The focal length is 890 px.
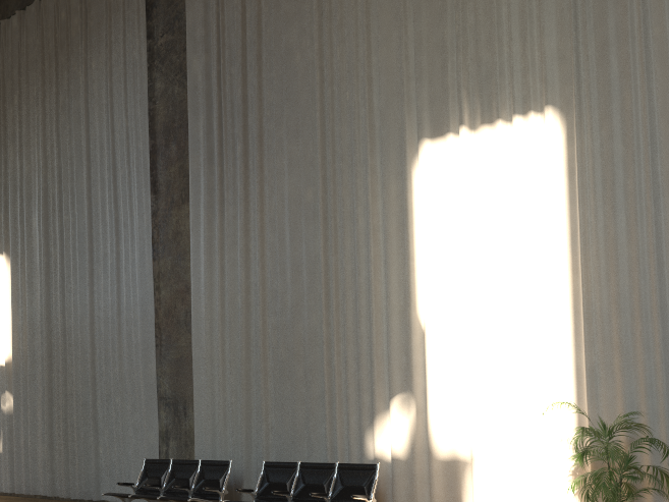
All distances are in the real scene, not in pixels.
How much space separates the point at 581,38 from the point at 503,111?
1060mm

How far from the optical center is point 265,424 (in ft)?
38.2

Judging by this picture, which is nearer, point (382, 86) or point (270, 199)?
point (382, 86)

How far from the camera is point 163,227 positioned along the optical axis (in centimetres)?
1381

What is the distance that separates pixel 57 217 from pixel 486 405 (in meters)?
8.99

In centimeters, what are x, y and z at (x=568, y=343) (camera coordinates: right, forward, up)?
(235, 887, -92)

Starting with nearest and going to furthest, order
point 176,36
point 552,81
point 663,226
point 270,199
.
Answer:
point 663,226, point 552,81, point 270,199, point 176,36

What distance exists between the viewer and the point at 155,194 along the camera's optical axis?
1402 cm

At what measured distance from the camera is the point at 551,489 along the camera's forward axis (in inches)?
345

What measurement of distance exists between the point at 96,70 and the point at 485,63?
7.52m

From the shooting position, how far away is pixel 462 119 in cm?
998

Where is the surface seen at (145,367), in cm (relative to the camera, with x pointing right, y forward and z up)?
(-286, 1353, -175)

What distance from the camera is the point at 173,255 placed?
535 inches

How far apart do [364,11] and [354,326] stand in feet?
12.3

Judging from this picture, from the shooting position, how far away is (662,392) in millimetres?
8122

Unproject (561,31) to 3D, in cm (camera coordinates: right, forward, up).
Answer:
(230, 938, 220)

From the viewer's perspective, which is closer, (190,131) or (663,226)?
(663,226)

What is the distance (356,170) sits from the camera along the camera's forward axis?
11.0m

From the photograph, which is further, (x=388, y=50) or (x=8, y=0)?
(x=8, y=0)

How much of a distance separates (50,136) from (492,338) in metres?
9.56

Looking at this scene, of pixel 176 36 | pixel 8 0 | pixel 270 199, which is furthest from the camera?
pixel 8 0

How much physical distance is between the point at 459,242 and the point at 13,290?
958 cm

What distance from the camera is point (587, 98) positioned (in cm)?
909
